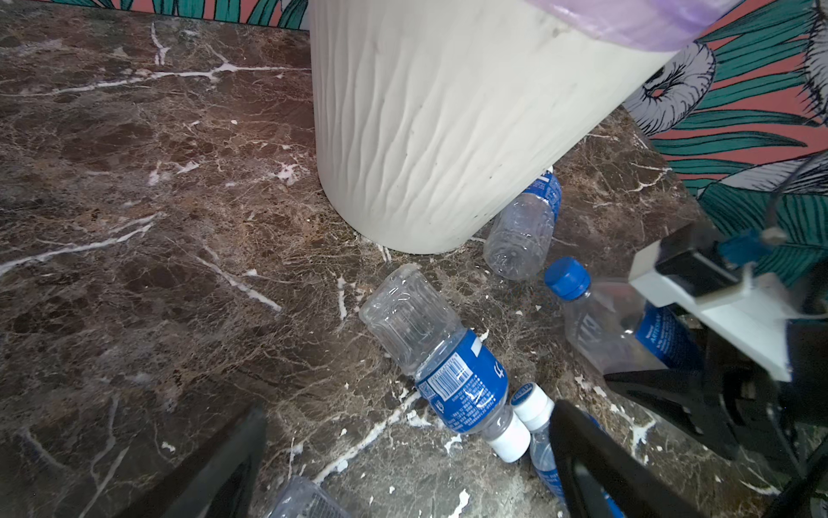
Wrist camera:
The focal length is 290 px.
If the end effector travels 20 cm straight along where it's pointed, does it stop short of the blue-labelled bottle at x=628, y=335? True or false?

False.

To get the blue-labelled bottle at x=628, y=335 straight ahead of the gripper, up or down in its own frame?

Down.

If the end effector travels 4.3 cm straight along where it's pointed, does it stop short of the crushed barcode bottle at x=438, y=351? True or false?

True.

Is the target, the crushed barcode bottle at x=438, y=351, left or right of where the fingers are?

Right.

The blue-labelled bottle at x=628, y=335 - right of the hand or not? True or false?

True.

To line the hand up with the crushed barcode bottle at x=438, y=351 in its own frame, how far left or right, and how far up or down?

Right by 2.7 cm and down by 7.5 cm.

